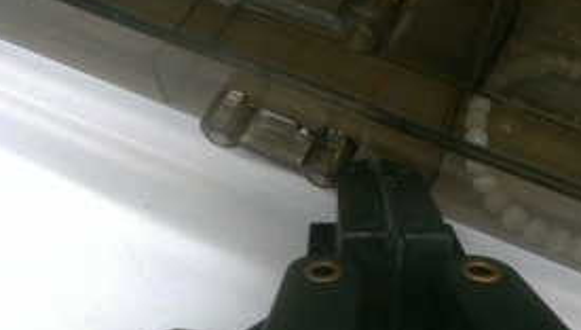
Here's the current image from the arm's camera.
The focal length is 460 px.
point column 60, row 261 observed depth: 4.4 inches
point column 85, row 267 compared to point column 205, row 41, nearer: point column 205, row 41
point column 541, row 56 vs point column 77, row 223 closest: point column 541, row 56
